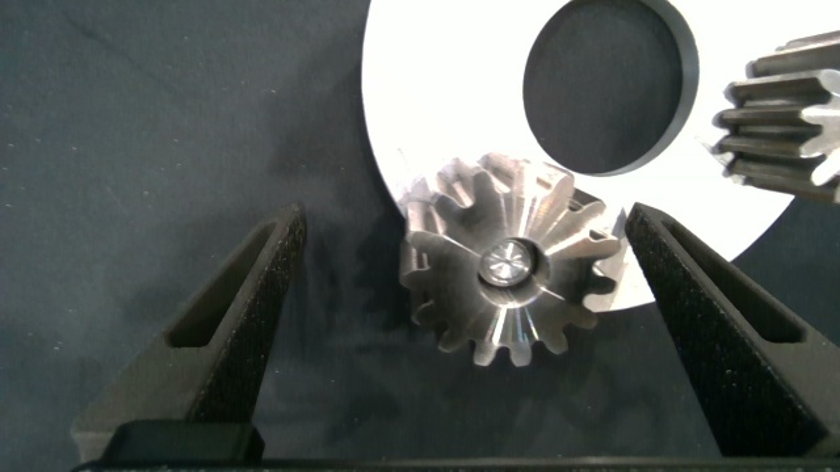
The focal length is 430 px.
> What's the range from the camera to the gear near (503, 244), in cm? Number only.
9.9
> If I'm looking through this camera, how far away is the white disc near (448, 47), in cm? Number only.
11.4
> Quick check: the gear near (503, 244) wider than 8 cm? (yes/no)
no
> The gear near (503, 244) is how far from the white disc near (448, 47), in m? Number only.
0.056
